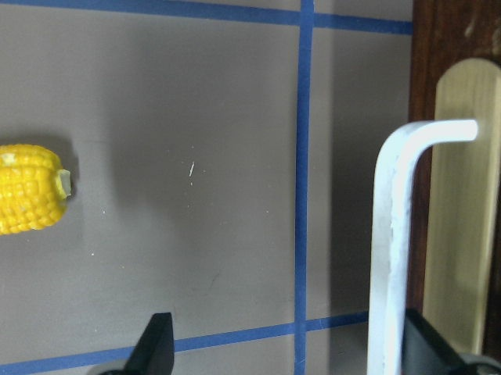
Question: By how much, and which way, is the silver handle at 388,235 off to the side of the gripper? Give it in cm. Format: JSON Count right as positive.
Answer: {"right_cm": 3}

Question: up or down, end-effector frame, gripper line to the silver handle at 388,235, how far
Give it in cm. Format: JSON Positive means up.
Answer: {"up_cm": 4}

